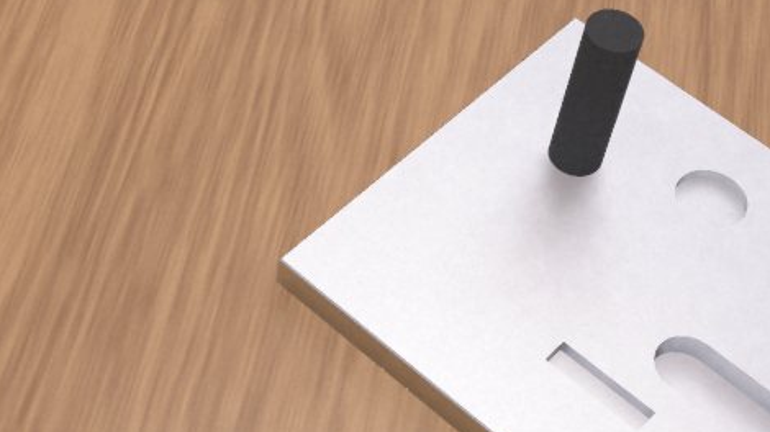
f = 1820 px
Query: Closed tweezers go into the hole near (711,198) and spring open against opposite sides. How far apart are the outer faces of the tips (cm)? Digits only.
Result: 2
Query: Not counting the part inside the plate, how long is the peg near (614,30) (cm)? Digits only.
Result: 5
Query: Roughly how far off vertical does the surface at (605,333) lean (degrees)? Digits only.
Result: 90
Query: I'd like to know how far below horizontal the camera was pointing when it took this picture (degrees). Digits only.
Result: 52
